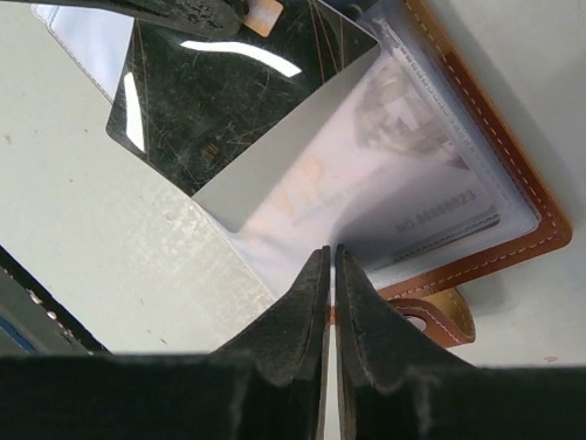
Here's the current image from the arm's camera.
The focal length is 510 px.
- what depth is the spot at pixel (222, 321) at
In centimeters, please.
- Close to 22.6 centimeters.
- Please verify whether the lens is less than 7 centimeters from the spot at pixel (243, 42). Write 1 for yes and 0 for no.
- 0
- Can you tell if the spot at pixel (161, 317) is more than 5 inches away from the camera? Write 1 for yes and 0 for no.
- 1
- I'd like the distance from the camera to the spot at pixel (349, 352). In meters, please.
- The depth is 0.078 meters.
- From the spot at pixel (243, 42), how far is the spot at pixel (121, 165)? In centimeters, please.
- Around 10.2 centimeters, point to point.
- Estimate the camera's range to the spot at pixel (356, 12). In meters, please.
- Maybe 0.112 meters.
